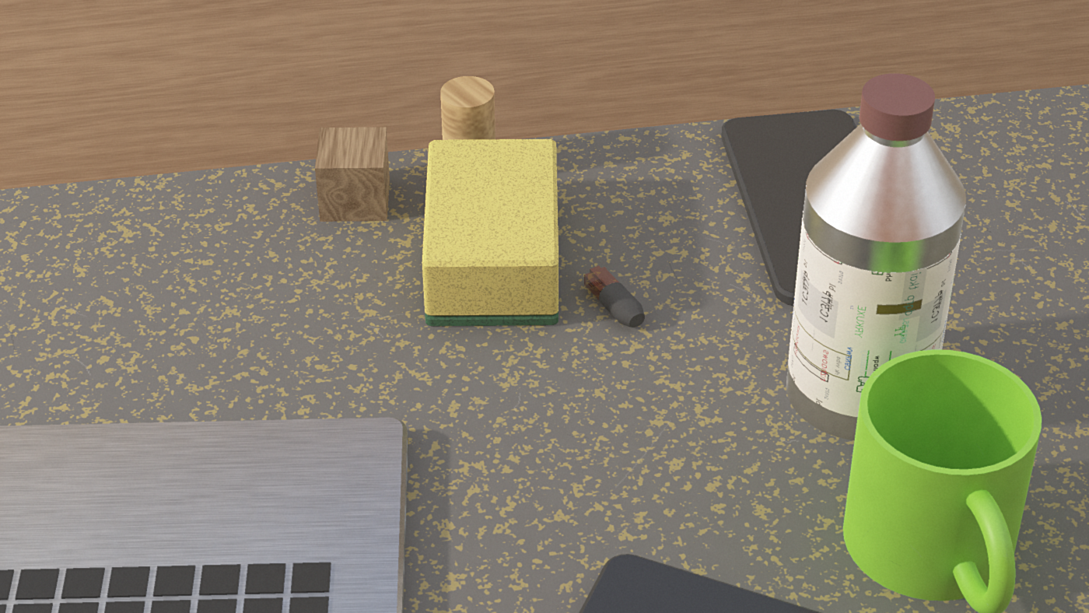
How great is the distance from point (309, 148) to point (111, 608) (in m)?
0.711

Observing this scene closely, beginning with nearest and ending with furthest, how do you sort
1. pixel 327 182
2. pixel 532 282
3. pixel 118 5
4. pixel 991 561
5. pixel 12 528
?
pixel 991 561, pixel 12 528, pixel 532 282, pixel 327 182, pixel 118 5

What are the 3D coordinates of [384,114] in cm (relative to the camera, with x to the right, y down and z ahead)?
(-11.6, -14.0, 152.1)

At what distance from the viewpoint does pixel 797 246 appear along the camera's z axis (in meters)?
1.043

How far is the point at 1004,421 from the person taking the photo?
887 millimetres

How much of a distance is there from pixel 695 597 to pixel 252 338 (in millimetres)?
266

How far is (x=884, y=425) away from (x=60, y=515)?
0.358 meters

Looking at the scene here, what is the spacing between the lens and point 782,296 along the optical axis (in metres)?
1.019

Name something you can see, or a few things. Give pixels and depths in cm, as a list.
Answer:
- bottle [873, 253]: 87.9 cm
- block [352, 174]: 105.2 cm

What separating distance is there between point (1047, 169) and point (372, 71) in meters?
0.560

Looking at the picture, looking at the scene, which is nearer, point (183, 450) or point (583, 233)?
point (183, 450)

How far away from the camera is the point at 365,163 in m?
1.052

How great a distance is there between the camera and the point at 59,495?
2.988ft

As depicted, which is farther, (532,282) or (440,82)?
(440,82)

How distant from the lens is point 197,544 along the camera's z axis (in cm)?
88.9

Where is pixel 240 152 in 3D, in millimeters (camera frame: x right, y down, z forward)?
(-221, -112, 1523)

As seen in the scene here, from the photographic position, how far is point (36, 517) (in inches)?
35.47

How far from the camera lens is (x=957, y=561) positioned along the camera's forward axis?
0.864m
